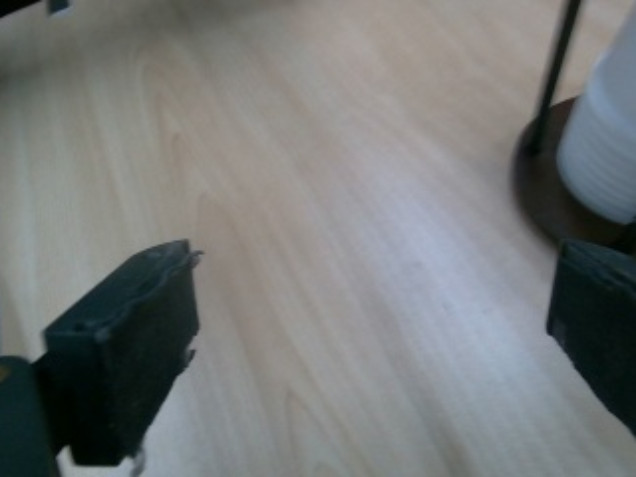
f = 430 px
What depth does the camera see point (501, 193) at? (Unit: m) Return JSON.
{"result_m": 0.220}
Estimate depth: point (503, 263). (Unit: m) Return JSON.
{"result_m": 0.200}
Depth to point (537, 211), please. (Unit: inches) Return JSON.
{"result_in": 7.8}
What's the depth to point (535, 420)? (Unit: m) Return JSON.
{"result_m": 0.165}
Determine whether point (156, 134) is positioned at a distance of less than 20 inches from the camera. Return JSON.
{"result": true}
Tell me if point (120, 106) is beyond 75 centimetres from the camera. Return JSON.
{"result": false}
